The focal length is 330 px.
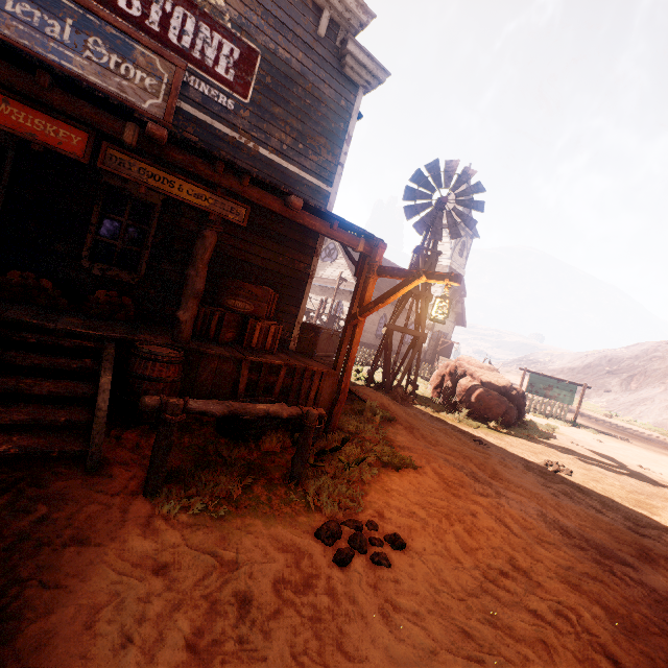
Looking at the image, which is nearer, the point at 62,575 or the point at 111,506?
the point at 62,575

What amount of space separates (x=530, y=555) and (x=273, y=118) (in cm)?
860

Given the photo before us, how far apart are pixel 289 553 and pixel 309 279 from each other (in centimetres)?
632

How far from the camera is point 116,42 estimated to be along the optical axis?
3949mm

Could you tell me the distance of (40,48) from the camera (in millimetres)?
3607

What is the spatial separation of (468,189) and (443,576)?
1165cm

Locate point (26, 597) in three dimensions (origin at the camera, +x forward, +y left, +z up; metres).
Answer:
(1.90, 1.75, -1.50)

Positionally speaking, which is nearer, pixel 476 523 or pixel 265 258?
pixel 476 523

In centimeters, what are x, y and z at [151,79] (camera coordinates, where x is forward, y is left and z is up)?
(420, 229, 320)

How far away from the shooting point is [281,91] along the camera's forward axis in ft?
23.2

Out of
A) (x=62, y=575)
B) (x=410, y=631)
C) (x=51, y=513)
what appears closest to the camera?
(x=62, y=575)

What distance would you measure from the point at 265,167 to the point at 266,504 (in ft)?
21.6

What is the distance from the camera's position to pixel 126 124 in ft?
13.3

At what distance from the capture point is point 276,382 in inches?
242

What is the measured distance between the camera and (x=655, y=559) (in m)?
4.58

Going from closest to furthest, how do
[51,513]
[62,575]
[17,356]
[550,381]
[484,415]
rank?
[62,575] < [51,513] < [17,356] < [484,415] < [550,381]

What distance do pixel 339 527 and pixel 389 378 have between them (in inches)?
337

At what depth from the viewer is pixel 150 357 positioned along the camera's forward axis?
4.18 metres

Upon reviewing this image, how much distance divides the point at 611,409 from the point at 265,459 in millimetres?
49464

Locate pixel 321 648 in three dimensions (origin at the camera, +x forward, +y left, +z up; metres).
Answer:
(2.07, 0.07, -1.95)

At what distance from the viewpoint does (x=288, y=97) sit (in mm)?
7184

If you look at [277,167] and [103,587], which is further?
[277,167]

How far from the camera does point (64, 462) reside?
3174 mm
